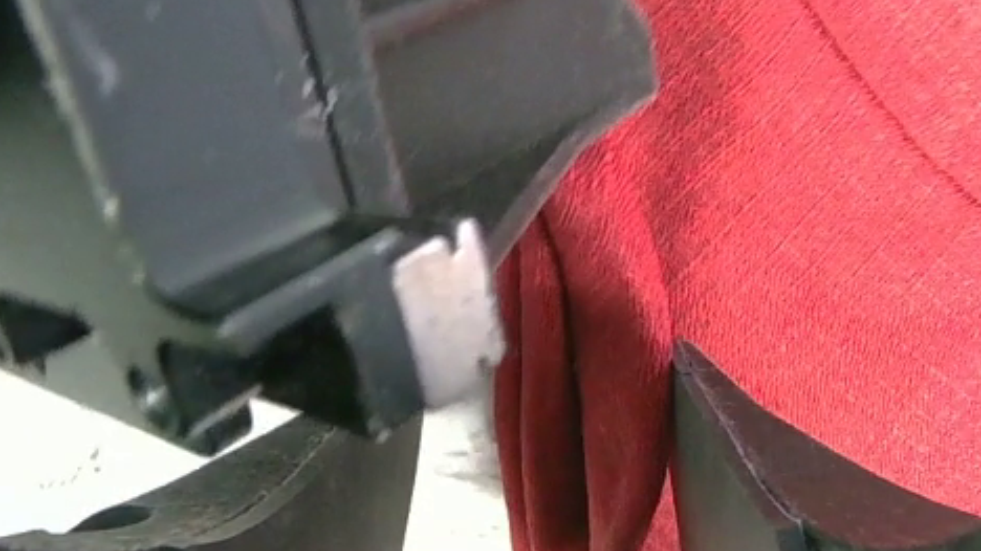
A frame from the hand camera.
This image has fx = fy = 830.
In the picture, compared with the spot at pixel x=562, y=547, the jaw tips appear higher.
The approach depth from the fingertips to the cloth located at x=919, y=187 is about 1.2 inches.
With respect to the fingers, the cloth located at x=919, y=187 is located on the right.
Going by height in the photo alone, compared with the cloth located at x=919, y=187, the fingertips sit lower.
